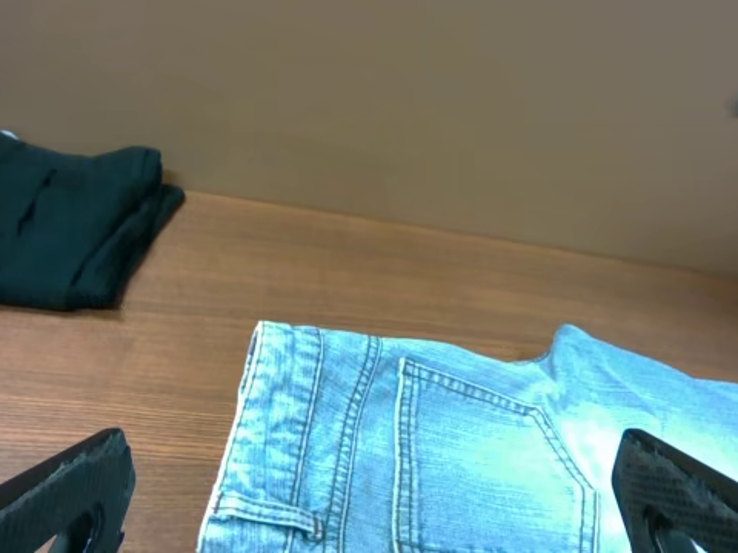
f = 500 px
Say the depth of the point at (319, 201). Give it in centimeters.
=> Maybe 60.9 centimeters.
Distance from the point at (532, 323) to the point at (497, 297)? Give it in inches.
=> It's about 1.9 inches.
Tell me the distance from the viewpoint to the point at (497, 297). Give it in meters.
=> 0.525 meters, roughly.
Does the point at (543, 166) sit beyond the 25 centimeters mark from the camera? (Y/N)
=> Y
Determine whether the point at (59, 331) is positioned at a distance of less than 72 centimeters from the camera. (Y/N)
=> Y
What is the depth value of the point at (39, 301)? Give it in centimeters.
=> It's 35.4 centimeters away.
